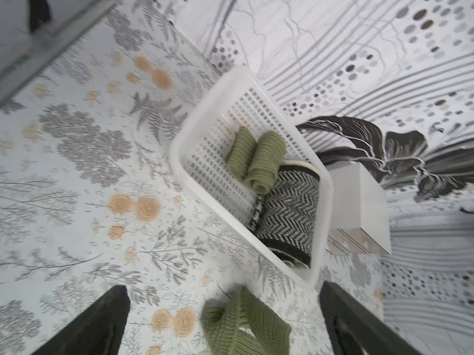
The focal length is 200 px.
Input: Would nudging the black-and-white zigzag knit roll a little to the right in the camera's view make the gap between the black-and-white zigzag knit roll and the gripper larger or smaller?
(a) smaller
(b) larger
Output: (b) larger
Input: If the gripper must move toward the black-and-white zigzag knit roll, should it shift right or left in this view?
(a) left
(b) right
Output: (b) right
